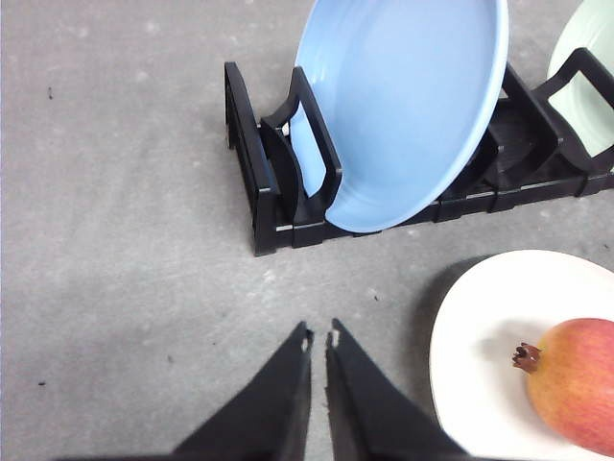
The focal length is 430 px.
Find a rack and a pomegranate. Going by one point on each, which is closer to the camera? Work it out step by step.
Rack: at (530, 158), depth: about 35.5 cm
Pomegranate: at (570, 365), depth: about 25.3 cm
Compare the depths: 25.3 < 35.5
Answer: pomegranate
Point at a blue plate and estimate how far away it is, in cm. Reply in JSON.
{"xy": [404, 72], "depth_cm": 29.7}
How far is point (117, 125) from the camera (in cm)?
37.4
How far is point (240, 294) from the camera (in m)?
0.310
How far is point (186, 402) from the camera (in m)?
0.267
